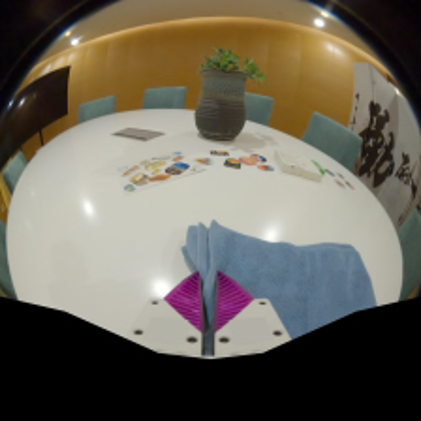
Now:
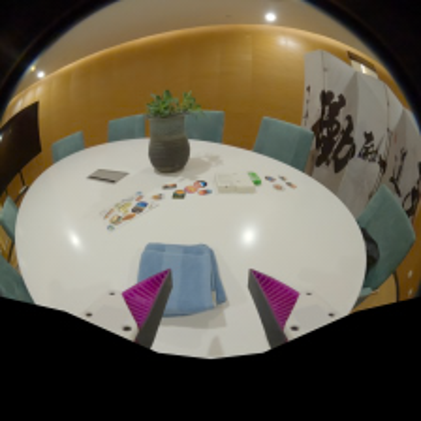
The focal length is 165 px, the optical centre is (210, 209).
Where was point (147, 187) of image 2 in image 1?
[189, 149]
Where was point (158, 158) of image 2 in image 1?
[208, 119]
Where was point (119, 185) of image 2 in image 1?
[150, 143]
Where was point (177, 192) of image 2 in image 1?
[230, 160]
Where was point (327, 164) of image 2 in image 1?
[368, 176]
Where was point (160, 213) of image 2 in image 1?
[207, 180]
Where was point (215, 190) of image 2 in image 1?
[277, 168]
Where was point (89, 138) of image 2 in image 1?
[121, 107]
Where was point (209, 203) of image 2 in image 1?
[273, 182]
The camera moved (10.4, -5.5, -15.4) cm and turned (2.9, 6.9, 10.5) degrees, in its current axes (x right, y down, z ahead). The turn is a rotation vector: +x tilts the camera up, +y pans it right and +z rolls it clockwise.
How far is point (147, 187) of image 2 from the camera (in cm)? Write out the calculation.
In image 1: (189, 149)
Lens distortion: too large to triangulate
Depth: about 66.6 cm
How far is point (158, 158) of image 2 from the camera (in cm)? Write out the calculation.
In image 1: (208, 119)
Lens distortion: too large to triangulate
Depth: about 68.4 cm
